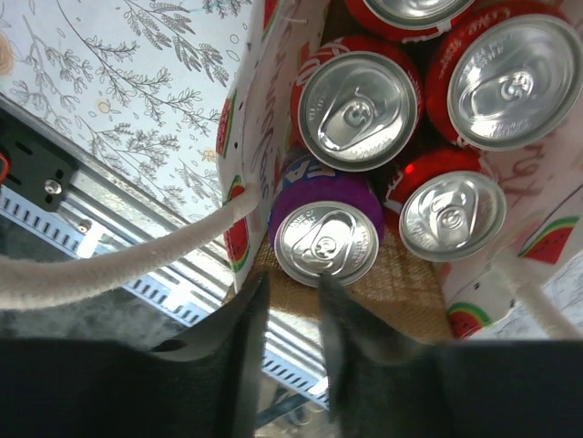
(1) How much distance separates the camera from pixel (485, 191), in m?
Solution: Approximately 0.178 metres.
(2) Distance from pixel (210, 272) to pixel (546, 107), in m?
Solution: Approximately 0.321 metres.
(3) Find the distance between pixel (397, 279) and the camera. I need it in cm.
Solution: Approximately 22.6 centimetres.
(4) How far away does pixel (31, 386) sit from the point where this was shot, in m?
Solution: Approximately 0.032 metres.
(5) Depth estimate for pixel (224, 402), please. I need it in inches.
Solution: Approximately 2.5 inches.
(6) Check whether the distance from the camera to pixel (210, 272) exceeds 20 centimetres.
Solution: Yes.
